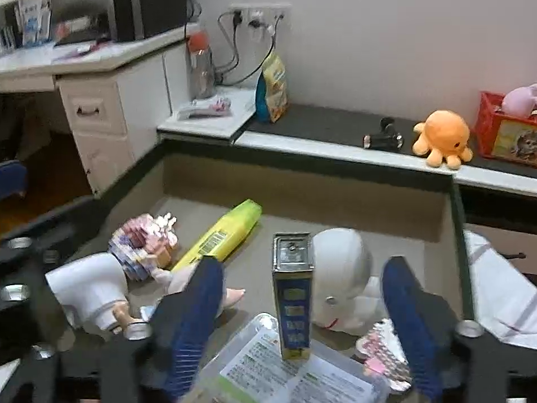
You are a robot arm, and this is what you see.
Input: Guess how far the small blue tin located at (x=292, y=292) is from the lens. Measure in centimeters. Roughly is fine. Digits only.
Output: 13
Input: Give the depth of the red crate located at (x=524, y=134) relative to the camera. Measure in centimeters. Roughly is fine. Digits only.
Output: 94
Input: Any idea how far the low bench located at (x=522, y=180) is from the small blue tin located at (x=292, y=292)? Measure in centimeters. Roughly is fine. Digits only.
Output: 104
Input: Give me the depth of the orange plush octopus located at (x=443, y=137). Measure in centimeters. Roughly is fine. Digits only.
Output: 95
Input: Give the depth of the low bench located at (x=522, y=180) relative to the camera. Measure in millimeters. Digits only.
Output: 911
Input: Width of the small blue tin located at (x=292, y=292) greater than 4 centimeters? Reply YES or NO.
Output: NO
